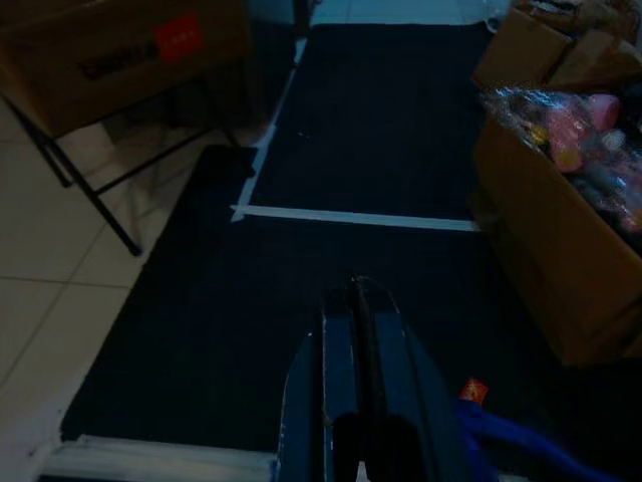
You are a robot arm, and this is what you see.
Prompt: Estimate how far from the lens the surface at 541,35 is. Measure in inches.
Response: 45.0 inches

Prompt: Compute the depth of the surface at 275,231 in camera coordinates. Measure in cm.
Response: 107.1 centimeters

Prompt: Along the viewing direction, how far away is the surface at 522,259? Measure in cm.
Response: 85.6 centimeters

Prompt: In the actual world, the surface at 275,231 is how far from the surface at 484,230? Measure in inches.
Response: 20.6 inches

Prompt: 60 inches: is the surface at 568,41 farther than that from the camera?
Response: no

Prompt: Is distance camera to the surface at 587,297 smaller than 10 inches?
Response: no

